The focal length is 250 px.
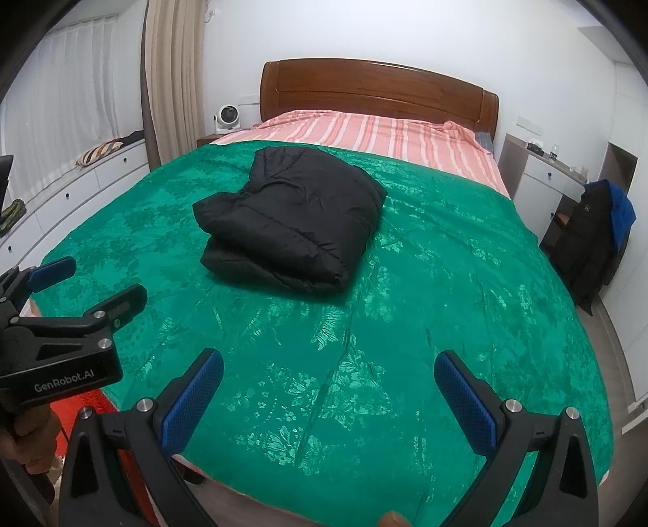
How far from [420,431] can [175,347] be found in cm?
33.9

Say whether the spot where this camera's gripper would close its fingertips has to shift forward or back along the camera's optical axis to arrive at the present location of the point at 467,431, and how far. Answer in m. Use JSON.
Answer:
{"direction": "back", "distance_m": 0.052}

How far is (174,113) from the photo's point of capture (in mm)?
1502

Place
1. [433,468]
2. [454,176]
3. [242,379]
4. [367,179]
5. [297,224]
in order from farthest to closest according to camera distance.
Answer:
[454,176], [367,179], [297,224], [242,379], [433,468]

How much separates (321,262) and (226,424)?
0.776 ft

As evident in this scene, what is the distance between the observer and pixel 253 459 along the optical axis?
20.4 cm

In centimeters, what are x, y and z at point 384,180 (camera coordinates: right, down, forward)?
(19.9, -34.6, 83.5)

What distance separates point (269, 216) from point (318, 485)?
336mm

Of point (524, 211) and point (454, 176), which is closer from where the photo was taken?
point (454, 176)

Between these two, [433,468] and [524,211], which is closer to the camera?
[433,468]

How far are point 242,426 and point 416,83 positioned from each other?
202.0 cm

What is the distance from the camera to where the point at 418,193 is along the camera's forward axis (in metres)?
0.775

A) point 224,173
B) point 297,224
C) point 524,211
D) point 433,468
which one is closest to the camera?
point 433,468

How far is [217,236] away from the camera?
328 millimetres

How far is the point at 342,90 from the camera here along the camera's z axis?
4.836ft

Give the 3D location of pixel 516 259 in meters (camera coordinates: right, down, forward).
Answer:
(0.499, -0.048, 0.530)

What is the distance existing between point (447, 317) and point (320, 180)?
0.312 meters

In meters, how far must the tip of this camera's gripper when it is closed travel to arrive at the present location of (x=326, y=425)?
0.168

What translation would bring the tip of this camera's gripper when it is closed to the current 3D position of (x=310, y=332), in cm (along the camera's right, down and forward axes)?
(-2.5, 3.8, 20.5)

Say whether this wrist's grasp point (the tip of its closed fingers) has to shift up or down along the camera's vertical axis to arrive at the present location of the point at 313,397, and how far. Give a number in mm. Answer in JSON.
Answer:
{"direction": "down", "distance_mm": 101}

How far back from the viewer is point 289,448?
21.8 centimetres

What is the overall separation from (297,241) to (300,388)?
188 millimetres

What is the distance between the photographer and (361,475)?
0.651ft

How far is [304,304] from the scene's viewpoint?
37.1 cm

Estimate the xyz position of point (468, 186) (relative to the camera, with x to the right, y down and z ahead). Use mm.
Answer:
(622, -404, 939)

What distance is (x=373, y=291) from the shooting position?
39.8cm

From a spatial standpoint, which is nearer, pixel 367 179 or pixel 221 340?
pixel 221 340
